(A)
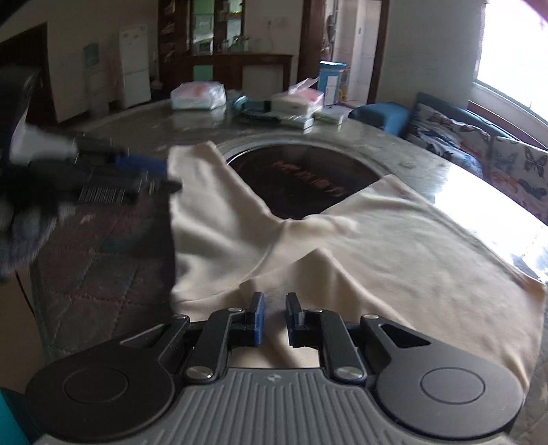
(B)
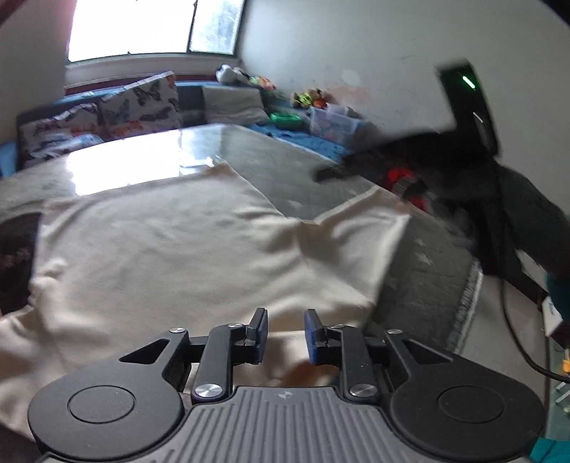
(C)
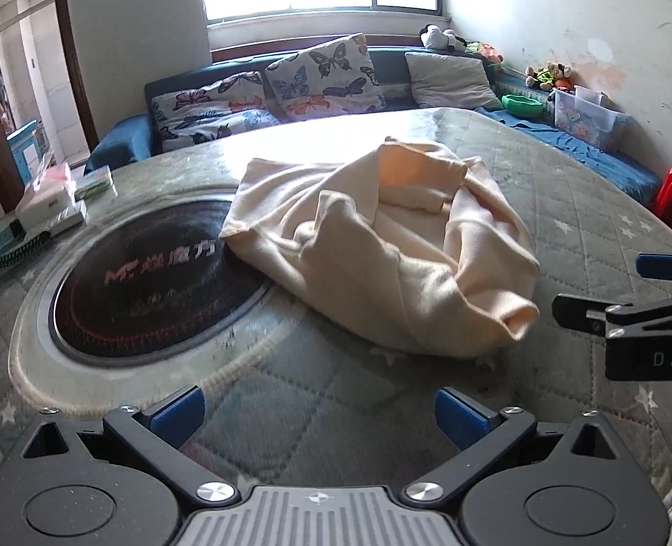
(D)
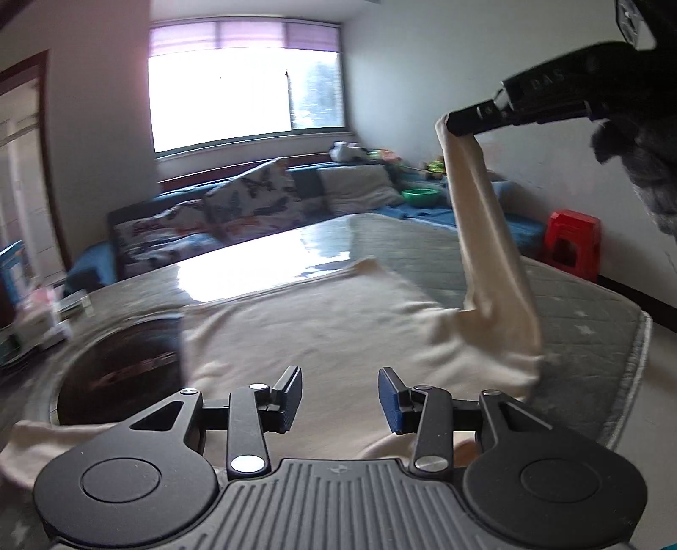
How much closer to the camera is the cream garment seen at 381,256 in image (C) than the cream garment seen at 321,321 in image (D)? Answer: 144 mm
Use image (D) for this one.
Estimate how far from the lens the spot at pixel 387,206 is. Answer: 2215 mm
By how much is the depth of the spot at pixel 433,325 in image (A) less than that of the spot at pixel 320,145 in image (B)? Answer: 1610 mm
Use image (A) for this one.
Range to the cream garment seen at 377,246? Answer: 232 mm
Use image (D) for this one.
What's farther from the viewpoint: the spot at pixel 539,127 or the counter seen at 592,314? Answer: the spot at pixel 539,127
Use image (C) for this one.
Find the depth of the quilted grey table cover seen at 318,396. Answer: 183 mm
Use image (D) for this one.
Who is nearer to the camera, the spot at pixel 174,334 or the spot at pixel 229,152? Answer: the spot at pixel 174,334
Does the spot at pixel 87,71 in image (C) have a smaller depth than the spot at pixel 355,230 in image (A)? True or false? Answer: false
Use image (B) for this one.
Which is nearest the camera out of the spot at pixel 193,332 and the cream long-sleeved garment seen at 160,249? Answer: the spot at pixel 193,332
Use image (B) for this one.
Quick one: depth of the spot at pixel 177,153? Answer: 441 mm
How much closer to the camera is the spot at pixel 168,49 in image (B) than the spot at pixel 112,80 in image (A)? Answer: 1006 mm
